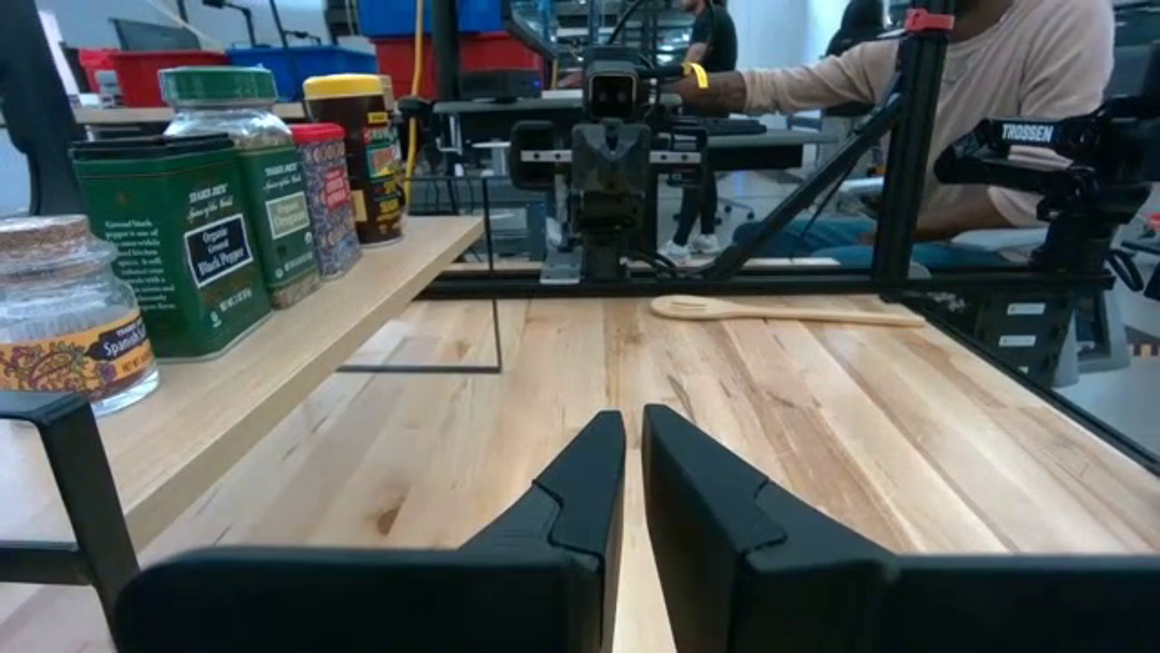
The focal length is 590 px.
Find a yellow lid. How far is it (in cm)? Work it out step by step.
Pixel: (332, 84)
Opposite edges: (303, 88), (381, 83)
Apparent size = sqrt((381 - 303)^2 + (88 - 83)^2) = 78 px
Real size ≈ 5.1 cm
Distance from the camera = focal length * real size / apparent size = 590 * 5.1 / 78 = 38.6 cm
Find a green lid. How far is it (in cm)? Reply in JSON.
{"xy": [194, 82], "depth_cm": 25.6}
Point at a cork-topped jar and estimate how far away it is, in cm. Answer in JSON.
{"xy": [75, 341], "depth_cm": 18.3}
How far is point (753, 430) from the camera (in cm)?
43.5
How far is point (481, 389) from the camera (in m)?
0.498
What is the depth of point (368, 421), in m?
0.450
